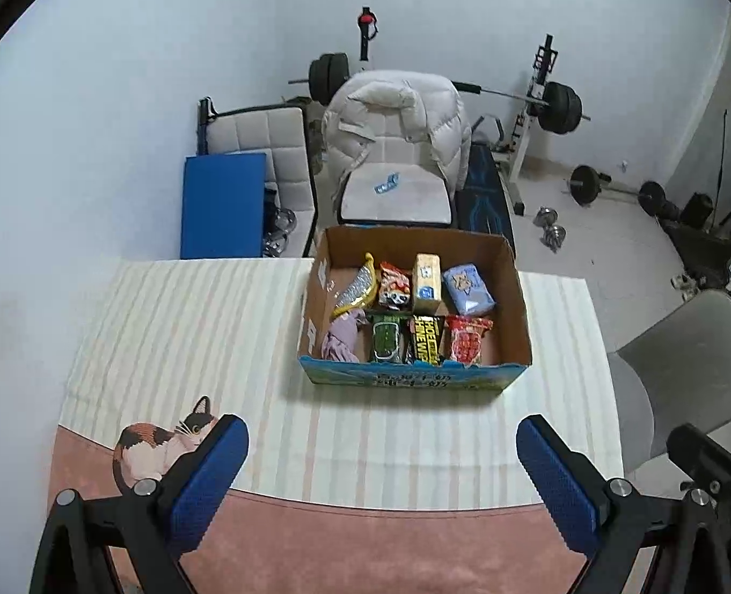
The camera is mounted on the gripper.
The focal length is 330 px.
Q1. At which pixel can you see a padded chair, and how far away, in centimeters?
A1. 395,198, 123.3 cm

Q2. Out of point 166,238 and point 263,77, which is closer in?
A2. point 166,238

Q3. Is there a cartoon cat in view?
A3. yes

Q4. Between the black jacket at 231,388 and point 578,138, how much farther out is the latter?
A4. I can't see the black jacket here.

Q5. Where in the image can you see a barbell?
A5. 518,96

